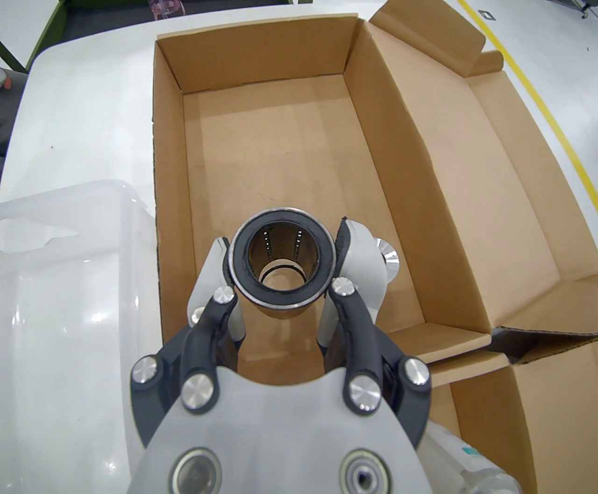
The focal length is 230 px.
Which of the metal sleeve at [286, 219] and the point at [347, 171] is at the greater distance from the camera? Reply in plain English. Between the point at [347, 171] and the metal sleeve at [286, 219], the one that lies farther from the camera is the point at [347, 171].
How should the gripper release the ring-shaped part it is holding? Lower it gently before opening
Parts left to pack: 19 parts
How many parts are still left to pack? 19 parts
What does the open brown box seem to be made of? Cardboard
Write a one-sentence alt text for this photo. A robot gripper holds a hollow cylindrical part above an open cardboard box on a white table.
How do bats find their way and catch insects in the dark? Many bats use echolocation, making high-pitched sounds and listening for the echoes.
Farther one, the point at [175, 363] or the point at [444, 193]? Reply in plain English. For the point at [175, 363] versus the point at [444, 193], the deeper object is the point at [444, 193].
